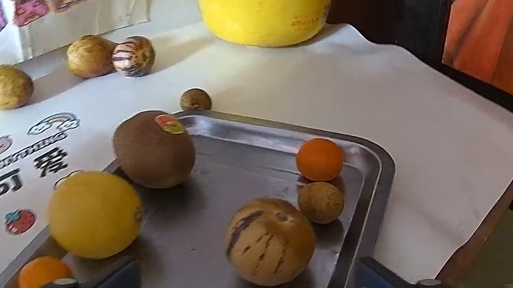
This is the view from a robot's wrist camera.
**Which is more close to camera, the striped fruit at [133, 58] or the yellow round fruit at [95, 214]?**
The yellow round fruit.

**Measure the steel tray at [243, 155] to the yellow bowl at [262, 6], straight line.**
204 mm.

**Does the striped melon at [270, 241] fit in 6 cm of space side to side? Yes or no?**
Yes.

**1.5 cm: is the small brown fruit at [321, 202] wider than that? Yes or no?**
Yes.

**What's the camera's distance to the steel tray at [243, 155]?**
309 mm.

